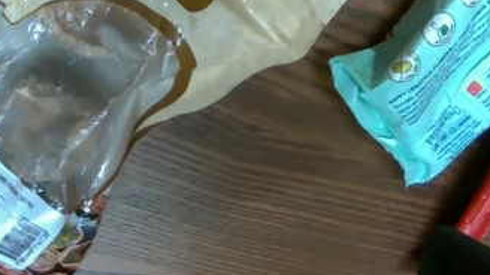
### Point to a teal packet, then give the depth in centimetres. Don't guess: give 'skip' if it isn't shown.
(480, 42), 19.4 cm

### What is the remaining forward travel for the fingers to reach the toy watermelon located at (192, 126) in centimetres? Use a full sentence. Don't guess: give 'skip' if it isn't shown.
skip

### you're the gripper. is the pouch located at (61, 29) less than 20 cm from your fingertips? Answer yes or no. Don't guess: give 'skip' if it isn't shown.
yes

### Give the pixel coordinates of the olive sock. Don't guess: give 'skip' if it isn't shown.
skip

